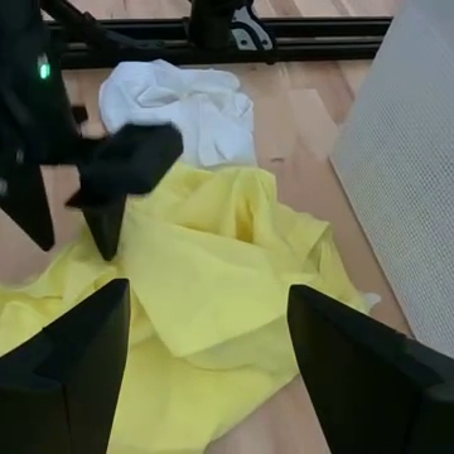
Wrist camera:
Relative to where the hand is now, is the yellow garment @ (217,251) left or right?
right
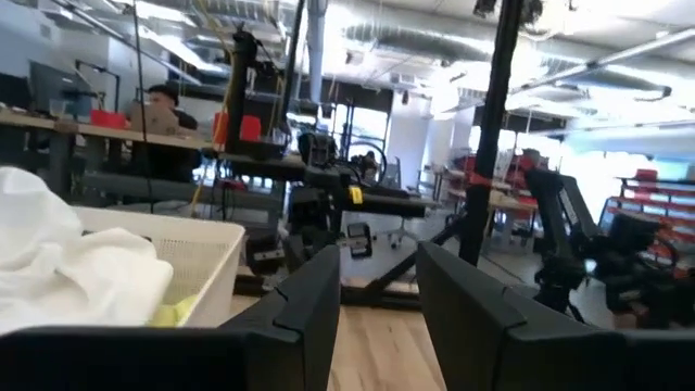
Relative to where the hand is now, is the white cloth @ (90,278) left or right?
left
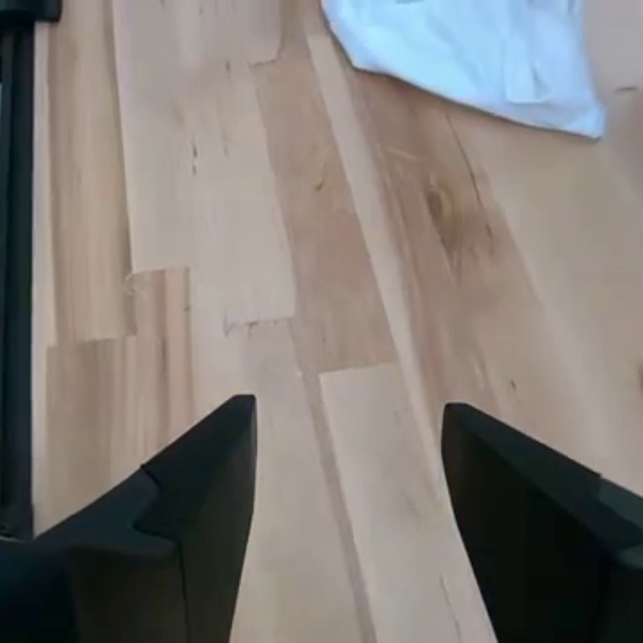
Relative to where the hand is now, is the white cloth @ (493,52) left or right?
right
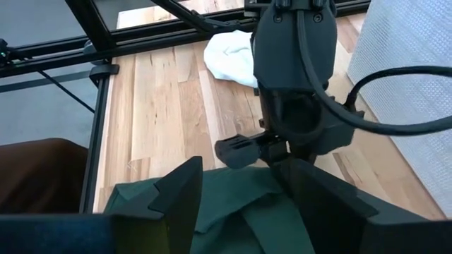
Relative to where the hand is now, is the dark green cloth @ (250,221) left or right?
right
